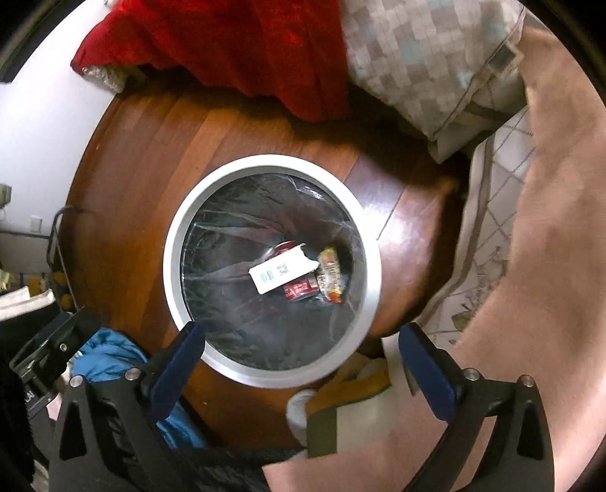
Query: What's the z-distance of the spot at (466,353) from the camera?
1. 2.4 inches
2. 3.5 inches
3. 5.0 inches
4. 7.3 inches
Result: 3
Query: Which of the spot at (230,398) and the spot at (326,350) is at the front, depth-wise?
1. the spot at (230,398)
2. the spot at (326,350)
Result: 2
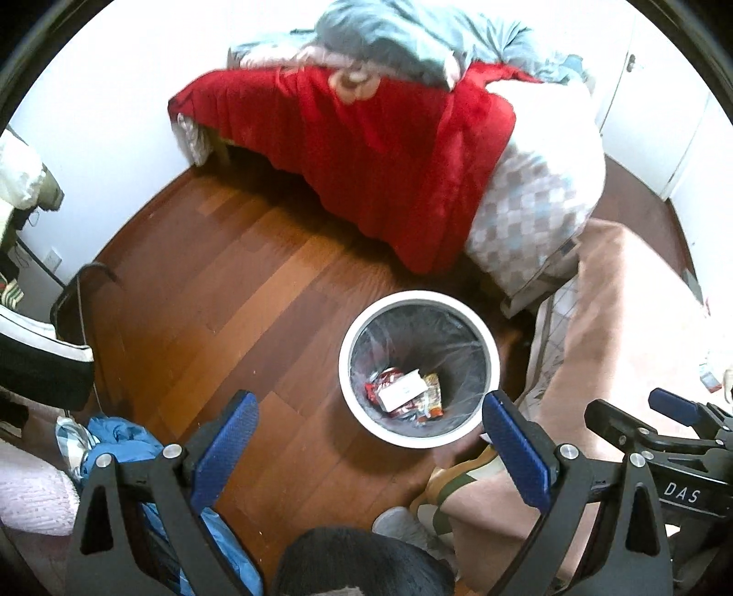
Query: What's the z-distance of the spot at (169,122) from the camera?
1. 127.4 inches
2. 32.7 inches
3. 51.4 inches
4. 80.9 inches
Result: 2
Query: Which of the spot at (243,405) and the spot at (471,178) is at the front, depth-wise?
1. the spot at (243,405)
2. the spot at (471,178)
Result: 1
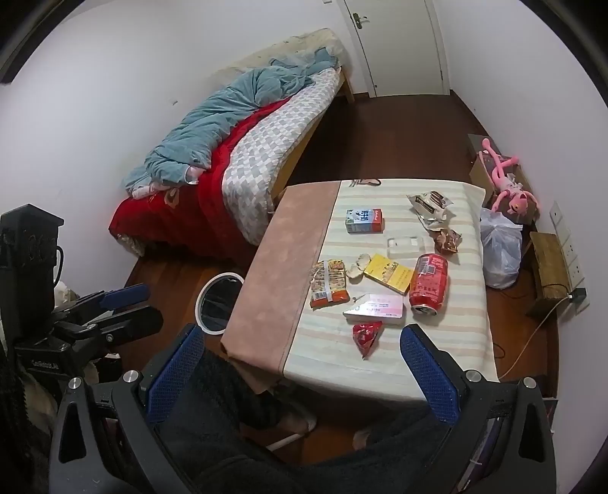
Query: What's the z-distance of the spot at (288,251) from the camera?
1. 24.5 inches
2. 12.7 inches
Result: 1
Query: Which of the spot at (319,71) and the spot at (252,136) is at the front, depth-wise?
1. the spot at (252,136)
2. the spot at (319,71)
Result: 1
